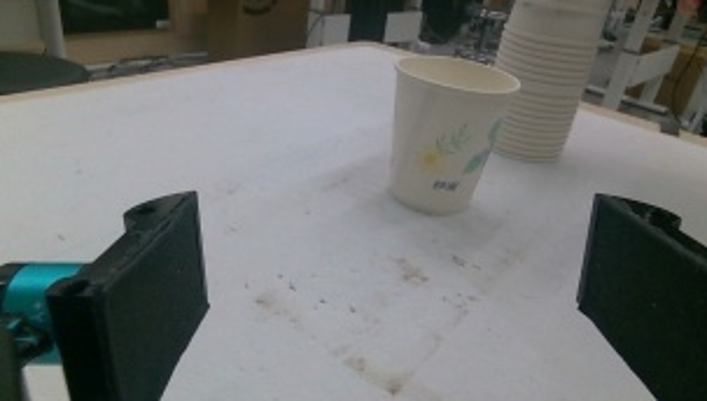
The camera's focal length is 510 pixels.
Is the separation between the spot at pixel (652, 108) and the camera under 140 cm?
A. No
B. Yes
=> A.
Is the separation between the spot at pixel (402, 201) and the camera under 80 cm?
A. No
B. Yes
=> B.
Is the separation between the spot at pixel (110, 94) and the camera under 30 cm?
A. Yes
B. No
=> B.
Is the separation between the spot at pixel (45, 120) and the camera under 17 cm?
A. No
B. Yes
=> A.
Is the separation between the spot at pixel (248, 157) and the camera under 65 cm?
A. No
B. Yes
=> B.
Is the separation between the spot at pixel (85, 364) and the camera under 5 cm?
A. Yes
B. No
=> B.
